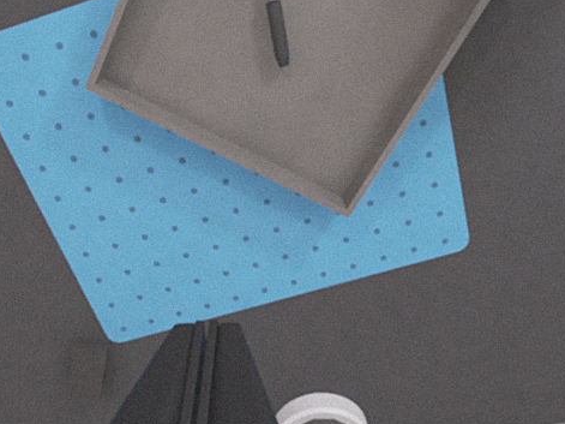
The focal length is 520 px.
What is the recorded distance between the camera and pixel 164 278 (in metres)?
0.420

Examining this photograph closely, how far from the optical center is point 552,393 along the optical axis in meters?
0.490

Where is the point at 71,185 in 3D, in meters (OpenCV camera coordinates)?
(-0.157, -0.020, 0.384)

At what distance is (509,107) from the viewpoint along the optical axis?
0.379 meters

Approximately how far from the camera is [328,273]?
16.78 inches

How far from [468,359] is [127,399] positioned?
1.478 feet

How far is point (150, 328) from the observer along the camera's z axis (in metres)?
0.439

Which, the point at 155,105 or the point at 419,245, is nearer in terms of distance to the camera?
the point at 155,105

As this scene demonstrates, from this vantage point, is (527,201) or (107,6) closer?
(107,6)

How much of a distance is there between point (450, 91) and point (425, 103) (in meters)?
0.019

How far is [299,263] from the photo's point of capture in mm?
421

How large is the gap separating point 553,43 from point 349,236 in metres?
0.194

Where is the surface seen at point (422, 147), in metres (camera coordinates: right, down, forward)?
(0.103, -0.047, 0.387)

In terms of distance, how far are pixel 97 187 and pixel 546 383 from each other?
0.428m

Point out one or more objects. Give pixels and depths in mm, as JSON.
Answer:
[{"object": "plug", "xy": [277, 30], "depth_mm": 336}, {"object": "tray", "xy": [299, 105], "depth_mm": 366}]

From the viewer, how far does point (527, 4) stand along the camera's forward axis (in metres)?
0.351

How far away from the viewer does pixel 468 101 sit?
1.232 ft
